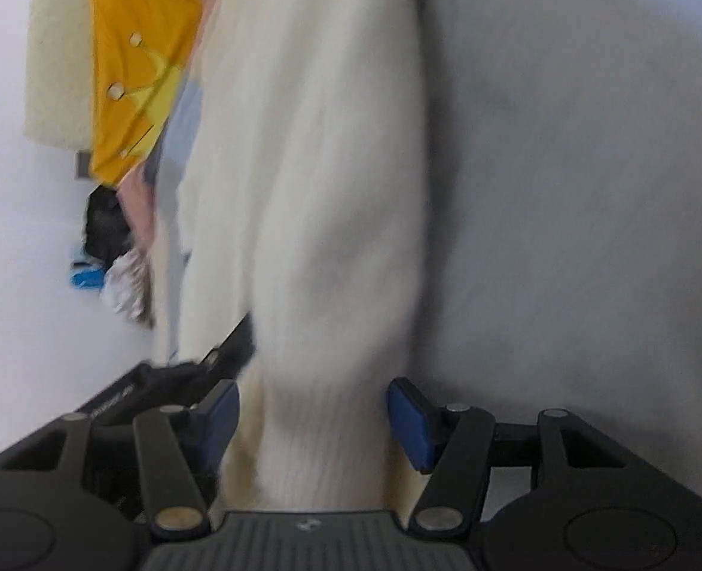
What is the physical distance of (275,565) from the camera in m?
0.047

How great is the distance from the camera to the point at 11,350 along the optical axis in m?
1.208

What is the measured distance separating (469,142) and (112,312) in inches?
63.63

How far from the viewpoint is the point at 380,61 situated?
0.157 meters

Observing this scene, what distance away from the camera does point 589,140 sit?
112mm

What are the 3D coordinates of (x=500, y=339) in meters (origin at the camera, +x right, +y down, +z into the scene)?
(0.049, 0.017, 0.139)

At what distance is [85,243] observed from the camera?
56.89 inches

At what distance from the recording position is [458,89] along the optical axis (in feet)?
0.510

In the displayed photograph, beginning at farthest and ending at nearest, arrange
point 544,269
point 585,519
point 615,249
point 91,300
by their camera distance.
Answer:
point 91,300 → point 544,269 → point 615,249 → point 585,519

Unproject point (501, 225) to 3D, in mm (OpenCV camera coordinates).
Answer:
(50, -19, 141)

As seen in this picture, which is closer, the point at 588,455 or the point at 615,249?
the point at 588,455

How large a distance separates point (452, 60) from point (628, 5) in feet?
0.254

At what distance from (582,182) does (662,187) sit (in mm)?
26

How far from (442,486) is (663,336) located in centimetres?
7.1

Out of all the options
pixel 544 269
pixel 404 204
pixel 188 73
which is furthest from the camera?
pixel 188 73

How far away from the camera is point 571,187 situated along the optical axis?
11.8 cm

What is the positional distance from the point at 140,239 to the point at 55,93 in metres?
0.563

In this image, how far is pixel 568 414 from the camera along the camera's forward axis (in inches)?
3.56

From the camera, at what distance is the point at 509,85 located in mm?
136

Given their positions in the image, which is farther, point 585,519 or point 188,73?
point 188,73

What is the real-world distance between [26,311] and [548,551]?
1.741m

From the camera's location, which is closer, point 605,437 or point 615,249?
point 605,437

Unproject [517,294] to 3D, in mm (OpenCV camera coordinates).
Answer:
(53, 3, 134)
